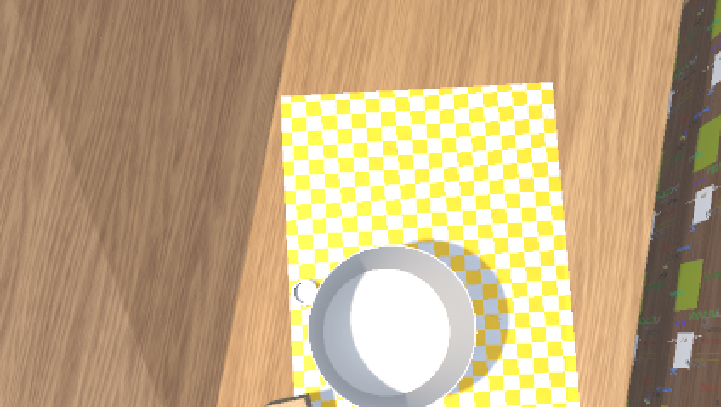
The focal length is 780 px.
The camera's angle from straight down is 11 deg.
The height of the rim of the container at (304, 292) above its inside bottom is 0.016 m.
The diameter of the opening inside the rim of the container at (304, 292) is 0.027 m.
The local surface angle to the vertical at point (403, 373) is 90 deg.
